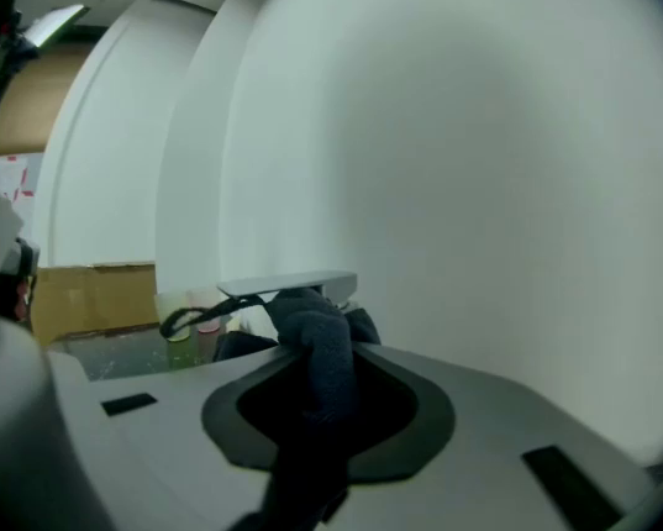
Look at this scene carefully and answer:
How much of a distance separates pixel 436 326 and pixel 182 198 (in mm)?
678

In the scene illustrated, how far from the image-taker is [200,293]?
0.374m

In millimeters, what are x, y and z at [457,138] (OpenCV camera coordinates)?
(107, -105, 120)

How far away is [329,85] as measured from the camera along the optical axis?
0.680 ft

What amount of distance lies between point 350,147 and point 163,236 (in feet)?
1.860

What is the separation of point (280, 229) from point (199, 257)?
390mm

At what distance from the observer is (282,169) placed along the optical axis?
29.6 centimetres

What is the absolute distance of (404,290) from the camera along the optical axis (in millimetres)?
171

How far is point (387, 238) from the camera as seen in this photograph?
6.99 inches

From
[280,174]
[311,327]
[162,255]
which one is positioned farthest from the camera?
[162,255]

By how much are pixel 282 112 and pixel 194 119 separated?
429mm

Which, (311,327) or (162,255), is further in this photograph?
(162,255)

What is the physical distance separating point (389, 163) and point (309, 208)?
0.413 feet

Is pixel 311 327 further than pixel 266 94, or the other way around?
pixel 266 94

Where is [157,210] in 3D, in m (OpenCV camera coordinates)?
(-0.507, -0.153, 0.408)

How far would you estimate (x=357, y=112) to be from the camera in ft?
0.601

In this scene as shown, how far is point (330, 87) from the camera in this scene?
20.7 cm

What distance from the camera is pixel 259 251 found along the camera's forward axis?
36.3cm

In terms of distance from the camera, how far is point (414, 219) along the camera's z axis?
0.157m

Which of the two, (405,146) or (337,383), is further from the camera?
(405,146)

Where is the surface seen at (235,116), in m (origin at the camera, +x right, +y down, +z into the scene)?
(-0.319, -0.487, 0.466)

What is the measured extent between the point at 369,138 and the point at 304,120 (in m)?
0.146

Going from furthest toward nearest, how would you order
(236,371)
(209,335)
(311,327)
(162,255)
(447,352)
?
(162,255), (209,335), (447,352), (311,327), (236,371)
